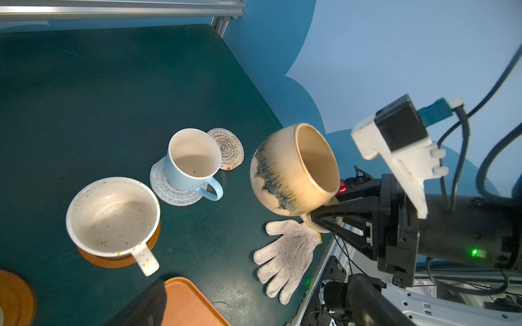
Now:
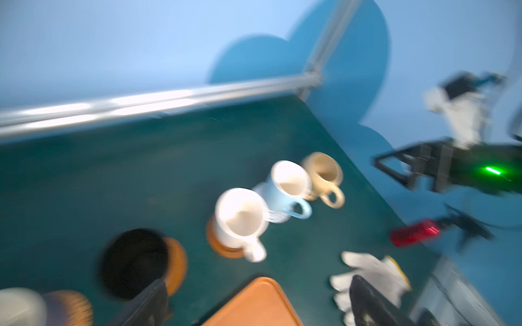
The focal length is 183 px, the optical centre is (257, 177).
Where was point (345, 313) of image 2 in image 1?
[266, 284]
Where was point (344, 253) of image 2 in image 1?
[268, 224]
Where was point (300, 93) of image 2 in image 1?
[215, 24]
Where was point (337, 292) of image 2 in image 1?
[259, 267]
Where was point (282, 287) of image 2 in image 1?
[197, 280]
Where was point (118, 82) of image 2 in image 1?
out of view
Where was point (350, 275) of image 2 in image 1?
[272, 245]
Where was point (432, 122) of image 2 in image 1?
[352, 79]
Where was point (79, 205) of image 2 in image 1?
out of view
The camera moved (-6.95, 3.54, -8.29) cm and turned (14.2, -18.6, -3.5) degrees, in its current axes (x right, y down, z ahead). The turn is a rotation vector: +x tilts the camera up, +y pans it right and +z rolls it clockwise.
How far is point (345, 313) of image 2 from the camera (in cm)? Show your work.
Same point in image 1: (266, 284)
Lens distortion: small, but non-square pixels can throw off triangulation
Depth ≈ 39.4 cm
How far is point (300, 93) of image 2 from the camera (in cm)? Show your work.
Same point in image 1: (215, 24)
Lens distortion: small, but non-square pixels can throw off triangulation
Depth ≈ 73.3 cm
